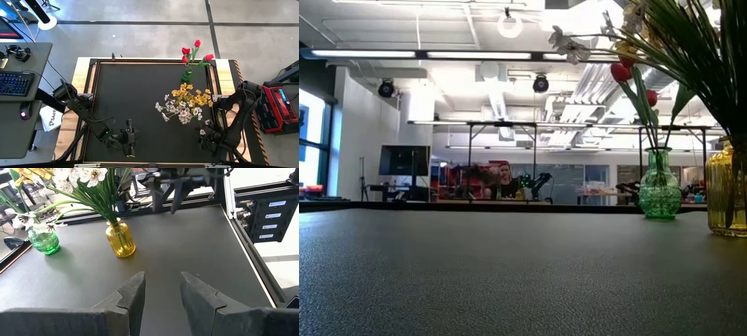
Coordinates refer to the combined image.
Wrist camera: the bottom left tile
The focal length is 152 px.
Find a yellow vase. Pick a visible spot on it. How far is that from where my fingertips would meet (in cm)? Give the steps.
Where the fingertips would meet: at (164, 279), depth ≈ 11.0 cm
Yellow vase: at (121, 237), depth ≈ 37.2 cm
Forward = object depth - fingertip depth = 37.2 - 11.0 = 26.2 cm
Right of the fingertips ≈ -8.2 cm
Down from the fingertips ≈ -5.7 cm
Total distance = √(forward² + right² + down²) = √(26.2² + (-8.2)² + (-5.7)²) = 28.0 cm
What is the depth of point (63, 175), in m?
0.255
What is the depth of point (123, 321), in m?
0.051
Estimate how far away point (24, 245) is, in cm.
58.5
